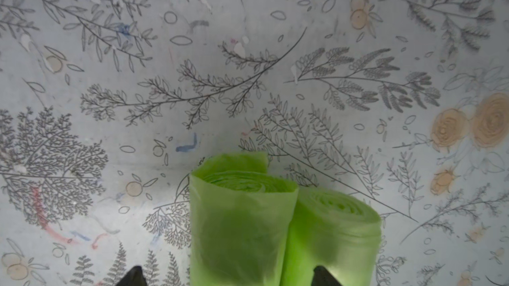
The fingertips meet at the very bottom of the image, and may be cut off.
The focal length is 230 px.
Could you estimate how far the green roll at pixel (243, 203) is from the camera? Measure in inches. Answer: Its depth is about 3.8 inches.
Give me the side offset to the green roll at pixel (243, 203), measured from the fingertips. Measure in inches. Answer: 0.2 inches right, more or less.
Is the green roll at pixel (243, 203) higher or lower than the gripper's aim point in the wrist camera, and by what distance? Measure in inches. Answer: Target offset 1.0 inches up.
